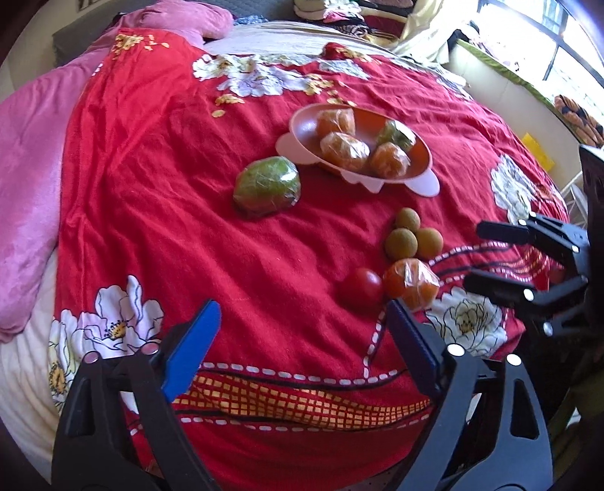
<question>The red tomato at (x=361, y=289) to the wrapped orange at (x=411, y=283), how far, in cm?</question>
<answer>The distance is about 3.3cm.</answer>
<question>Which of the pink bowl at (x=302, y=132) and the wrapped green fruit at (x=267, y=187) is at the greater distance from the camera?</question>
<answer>The pink bowl, by depth.</answer>
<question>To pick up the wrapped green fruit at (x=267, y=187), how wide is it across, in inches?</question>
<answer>2.1in wide.</answer>
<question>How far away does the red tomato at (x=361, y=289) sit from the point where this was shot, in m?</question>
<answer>Looks like 0.145m.</answer>
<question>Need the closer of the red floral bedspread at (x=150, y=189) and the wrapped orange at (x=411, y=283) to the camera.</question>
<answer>The wrapped orange.</answer>
